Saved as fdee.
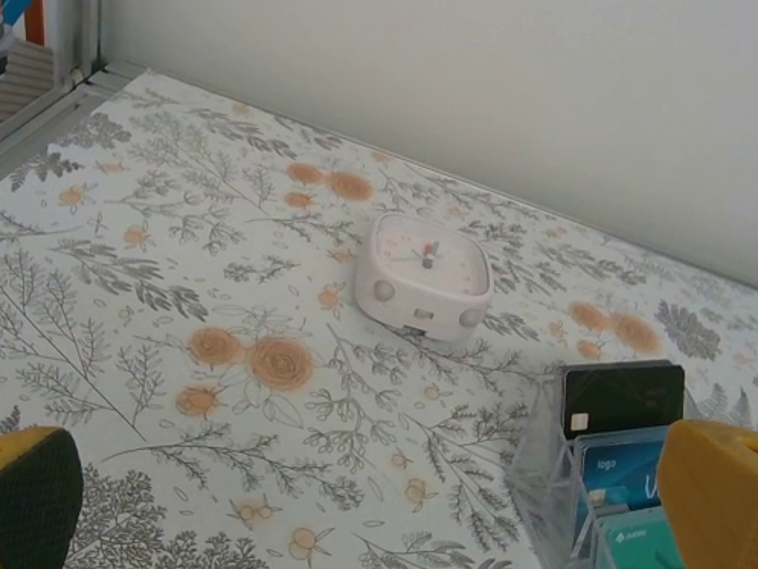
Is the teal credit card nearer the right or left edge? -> Right
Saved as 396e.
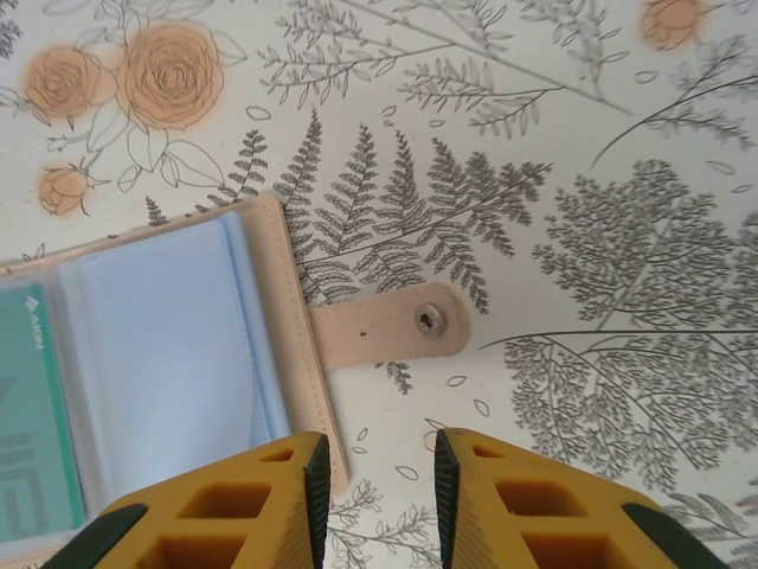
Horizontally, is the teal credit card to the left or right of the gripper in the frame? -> Left
